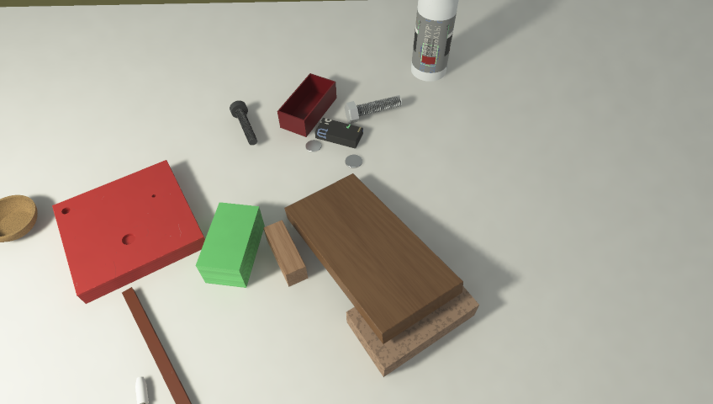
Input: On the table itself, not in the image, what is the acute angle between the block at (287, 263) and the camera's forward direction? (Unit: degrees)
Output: 27
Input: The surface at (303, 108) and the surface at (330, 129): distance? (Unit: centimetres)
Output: 6.7
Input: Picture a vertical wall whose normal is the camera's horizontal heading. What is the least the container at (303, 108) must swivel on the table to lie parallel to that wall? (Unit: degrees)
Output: 64
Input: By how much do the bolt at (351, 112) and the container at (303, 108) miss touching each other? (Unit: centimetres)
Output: 2.5
